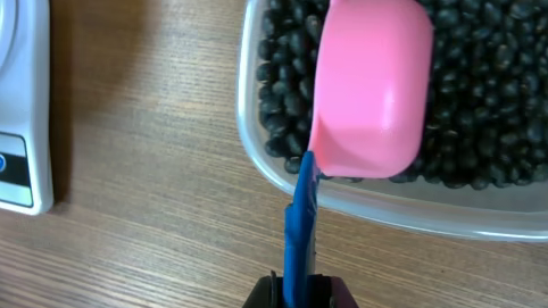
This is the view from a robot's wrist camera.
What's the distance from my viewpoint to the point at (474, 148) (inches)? 6.6 in
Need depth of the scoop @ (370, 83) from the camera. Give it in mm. 125 mm
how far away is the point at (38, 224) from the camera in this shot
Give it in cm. 30.8 cm
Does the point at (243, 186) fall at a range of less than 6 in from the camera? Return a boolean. False
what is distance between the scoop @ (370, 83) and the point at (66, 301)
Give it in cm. 30.9 cm
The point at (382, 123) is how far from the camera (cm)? 12.6 cm
